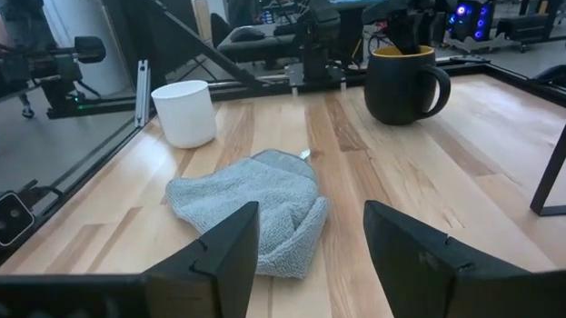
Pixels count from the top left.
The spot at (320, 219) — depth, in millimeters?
It's about 261 millimeters away.
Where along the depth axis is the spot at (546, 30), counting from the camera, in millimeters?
That's 3671 millimeters.
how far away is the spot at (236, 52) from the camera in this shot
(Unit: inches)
I'd say 39.0 inches.
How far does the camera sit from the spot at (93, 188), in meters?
The camera is 0.402 meters from the spot at (93, 188).
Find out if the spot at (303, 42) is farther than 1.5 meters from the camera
No
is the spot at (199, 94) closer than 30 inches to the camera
Yes
